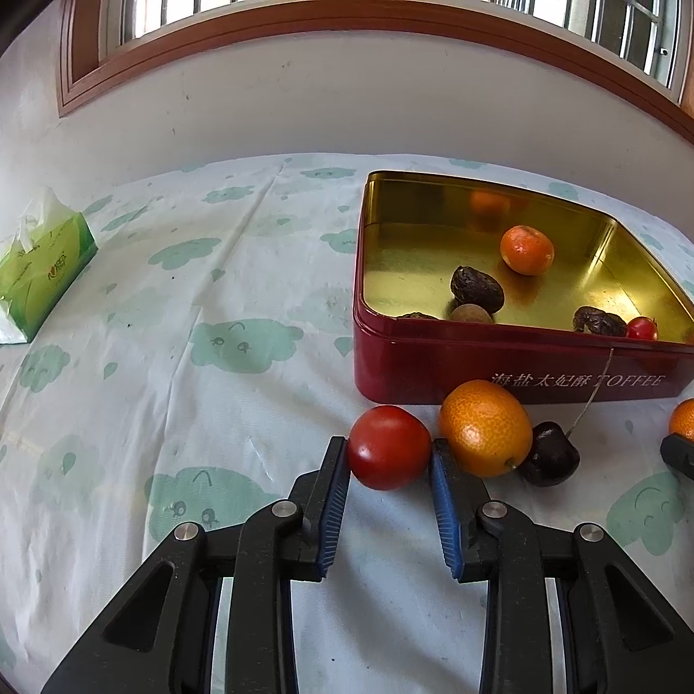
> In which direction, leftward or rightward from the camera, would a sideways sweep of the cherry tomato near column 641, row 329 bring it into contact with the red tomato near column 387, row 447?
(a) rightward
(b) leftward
b
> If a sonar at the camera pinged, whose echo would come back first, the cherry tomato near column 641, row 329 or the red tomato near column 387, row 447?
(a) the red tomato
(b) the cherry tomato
a
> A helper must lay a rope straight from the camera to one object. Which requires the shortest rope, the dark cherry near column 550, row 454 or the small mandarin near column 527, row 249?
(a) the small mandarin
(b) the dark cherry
b
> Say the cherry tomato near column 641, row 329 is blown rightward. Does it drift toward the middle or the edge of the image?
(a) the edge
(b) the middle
a
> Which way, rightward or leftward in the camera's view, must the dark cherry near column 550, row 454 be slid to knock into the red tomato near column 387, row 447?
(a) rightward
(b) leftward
b
